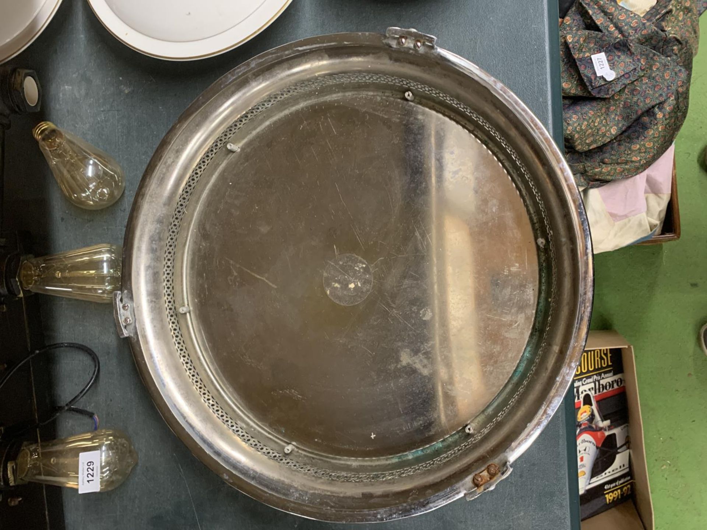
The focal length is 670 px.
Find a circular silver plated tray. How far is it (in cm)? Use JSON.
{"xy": [356, 275], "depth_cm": 69.8}
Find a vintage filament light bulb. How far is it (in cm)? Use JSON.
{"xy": [76, 461], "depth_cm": 75.3}
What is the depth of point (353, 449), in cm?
70.7
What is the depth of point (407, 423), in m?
0.701
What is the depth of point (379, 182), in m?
0.700
